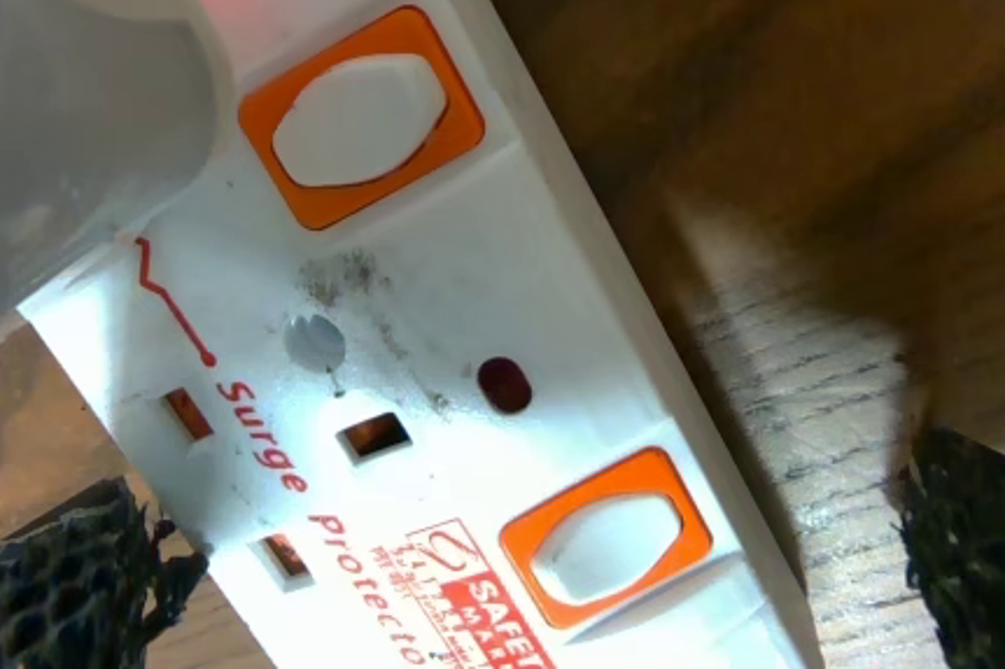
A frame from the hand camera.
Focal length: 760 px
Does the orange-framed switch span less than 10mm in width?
no
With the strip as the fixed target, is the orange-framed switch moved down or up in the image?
down
